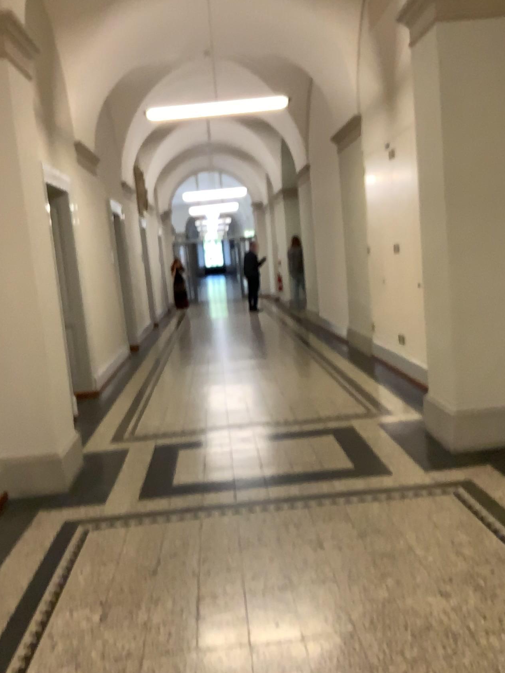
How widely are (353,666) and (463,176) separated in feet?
10.2

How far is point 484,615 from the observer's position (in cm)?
247

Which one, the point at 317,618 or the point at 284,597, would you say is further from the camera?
the point at 284,597

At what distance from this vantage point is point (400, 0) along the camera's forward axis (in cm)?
454

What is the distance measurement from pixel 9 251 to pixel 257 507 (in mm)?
2213

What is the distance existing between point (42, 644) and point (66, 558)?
0.75 metres

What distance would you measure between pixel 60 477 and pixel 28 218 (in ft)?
5.66

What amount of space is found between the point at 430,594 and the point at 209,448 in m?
2.38

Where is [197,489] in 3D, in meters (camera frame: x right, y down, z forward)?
(-0.34, 0.96, 4.03)

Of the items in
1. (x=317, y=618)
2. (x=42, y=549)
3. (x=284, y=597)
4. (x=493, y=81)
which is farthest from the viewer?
(x=493, y=81)

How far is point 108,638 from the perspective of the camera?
249 centimetres

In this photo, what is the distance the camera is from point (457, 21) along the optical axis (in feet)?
13.4

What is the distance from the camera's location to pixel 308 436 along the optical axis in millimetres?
4916

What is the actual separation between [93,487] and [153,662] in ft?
6.80

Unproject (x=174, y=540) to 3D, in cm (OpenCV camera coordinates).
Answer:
(-41, 107, 335)

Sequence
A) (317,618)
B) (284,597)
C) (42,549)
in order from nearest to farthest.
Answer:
(317,618)
(284,597)
(42,549)

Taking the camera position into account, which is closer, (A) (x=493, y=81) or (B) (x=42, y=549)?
(B) (x=42, y=549)

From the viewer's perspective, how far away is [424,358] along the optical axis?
4.96m

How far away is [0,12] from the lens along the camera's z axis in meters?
3.90

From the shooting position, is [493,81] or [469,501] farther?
[493,81]

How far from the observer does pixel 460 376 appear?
442cm

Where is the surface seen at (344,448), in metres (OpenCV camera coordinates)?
(0.66, 0.80, 4.65)

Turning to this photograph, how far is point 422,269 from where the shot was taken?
4661 mm
